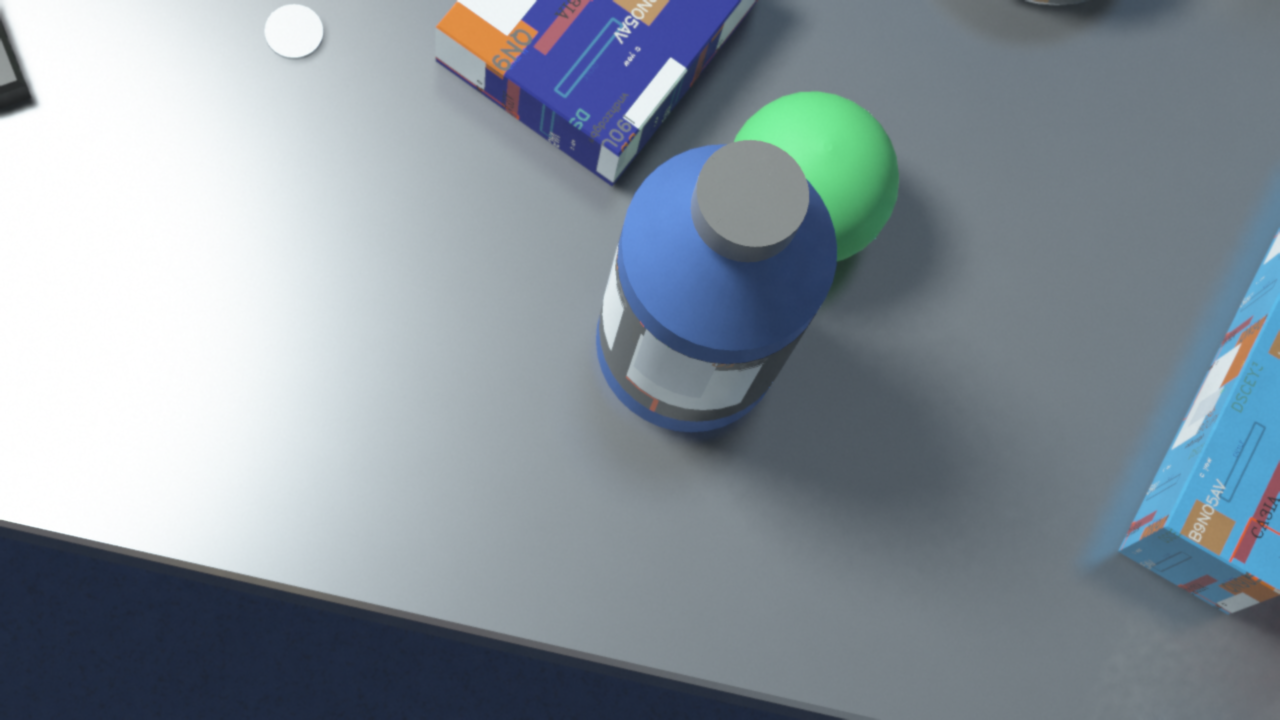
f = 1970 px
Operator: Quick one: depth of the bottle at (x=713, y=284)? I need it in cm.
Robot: 53.9cm
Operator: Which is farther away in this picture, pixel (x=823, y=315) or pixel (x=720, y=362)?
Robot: pixel (x=823, y=315)
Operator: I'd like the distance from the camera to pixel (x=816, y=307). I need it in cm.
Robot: 55.9cm
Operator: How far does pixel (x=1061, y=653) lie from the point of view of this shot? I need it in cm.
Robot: 64.1cm
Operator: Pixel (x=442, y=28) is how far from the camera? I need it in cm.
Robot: 64.8cm
